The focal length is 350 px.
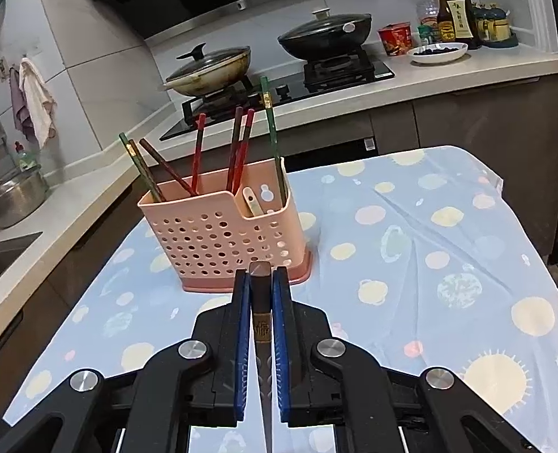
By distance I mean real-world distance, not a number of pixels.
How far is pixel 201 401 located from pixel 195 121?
3.808 ft

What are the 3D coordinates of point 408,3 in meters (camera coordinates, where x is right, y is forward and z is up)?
(0.533, 1.127, 0.877)

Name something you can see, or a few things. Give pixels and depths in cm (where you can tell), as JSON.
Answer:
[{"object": "dark chopstick", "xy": [264, 358]}, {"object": "pink caddy", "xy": [224, 236], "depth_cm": 41.3}]

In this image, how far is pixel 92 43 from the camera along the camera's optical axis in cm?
98.6

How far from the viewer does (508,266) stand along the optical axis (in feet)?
1.11

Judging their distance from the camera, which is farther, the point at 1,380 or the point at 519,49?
the point at 519,49

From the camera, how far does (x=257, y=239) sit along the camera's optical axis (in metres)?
0.41

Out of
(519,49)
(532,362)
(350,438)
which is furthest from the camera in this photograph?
(519,49)

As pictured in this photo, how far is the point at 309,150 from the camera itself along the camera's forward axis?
942 mm

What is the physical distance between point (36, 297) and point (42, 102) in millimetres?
698

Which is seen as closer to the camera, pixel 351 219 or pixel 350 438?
pixel 350 438

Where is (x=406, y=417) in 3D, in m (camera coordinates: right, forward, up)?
(0.030, 0.071, -0.046)

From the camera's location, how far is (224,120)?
1019 millimetres

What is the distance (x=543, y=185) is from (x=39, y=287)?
140.2 cm

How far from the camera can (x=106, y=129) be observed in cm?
105.3

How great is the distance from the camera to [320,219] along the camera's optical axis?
54.0 cm

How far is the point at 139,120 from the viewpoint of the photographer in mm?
1247

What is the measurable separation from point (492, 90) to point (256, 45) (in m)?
0.95
